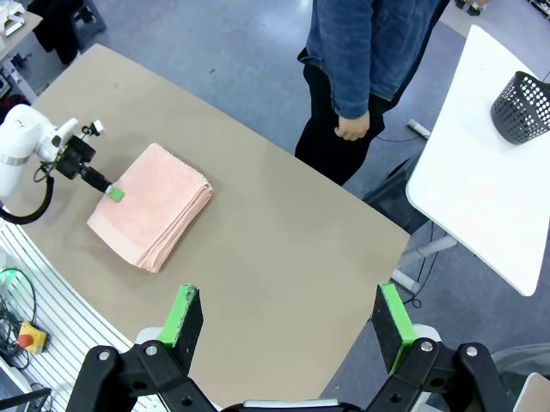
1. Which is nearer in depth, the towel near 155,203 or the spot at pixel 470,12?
Should be the towel near 155,203.
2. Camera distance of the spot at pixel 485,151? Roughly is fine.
The spot at pixel 485,151 sits about 89 cm away.
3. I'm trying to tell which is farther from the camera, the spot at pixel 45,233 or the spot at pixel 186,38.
The spot at pixel 186,38 sits farther back.
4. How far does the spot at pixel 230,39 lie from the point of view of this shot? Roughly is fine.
203 cm from the camera.
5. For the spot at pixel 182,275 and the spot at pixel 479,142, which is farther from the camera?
The spot at pixel 479,142 is the farther one.
